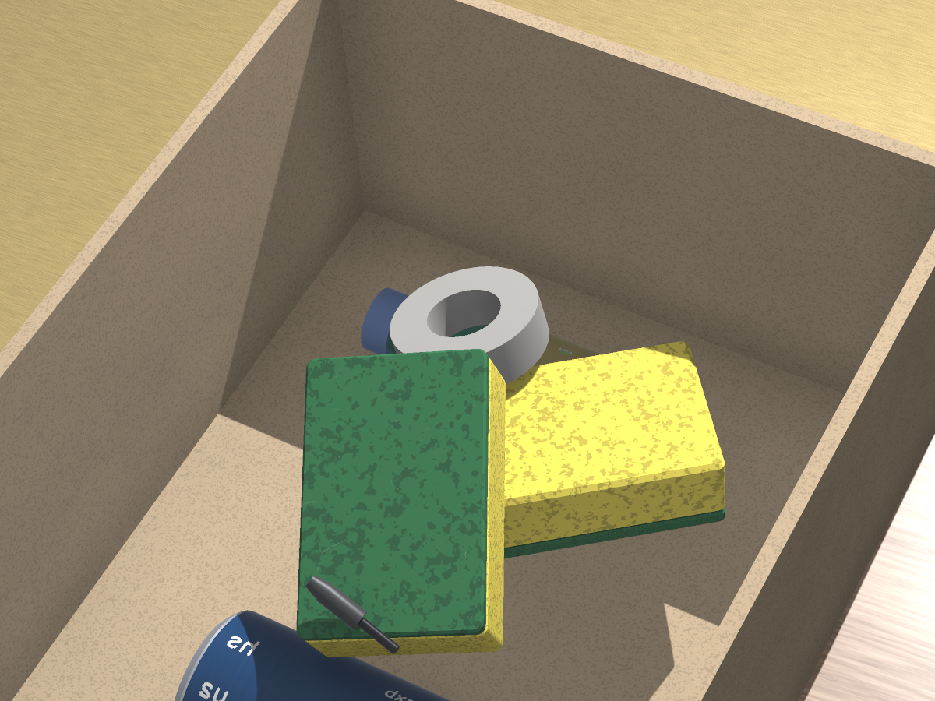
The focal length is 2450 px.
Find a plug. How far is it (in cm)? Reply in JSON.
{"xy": [347, 611], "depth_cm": 91.8}
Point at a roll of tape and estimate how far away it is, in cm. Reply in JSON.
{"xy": [474, 307], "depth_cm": 103.8}
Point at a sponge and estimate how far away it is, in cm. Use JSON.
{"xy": [404, 501], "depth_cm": 93.7}
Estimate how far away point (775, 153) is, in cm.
100.2
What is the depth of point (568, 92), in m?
1.04
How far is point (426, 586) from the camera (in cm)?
92.4
